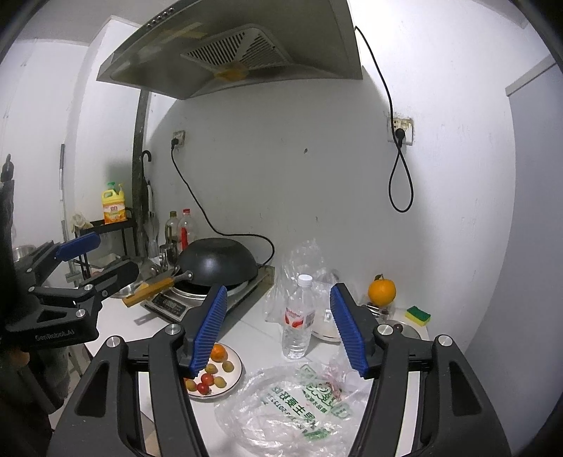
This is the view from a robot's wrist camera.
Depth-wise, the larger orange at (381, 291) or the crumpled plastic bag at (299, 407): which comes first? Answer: the crumpled plastic bag
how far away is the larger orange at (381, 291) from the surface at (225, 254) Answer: about 522 mm
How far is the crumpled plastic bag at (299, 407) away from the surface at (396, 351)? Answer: about 416 mm
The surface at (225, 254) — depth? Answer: about 699 mm
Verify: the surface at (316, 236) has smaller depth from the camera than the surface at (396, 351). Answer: no
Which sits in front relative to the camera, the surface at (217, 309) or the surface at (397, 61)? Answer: the surface at (217, 309)
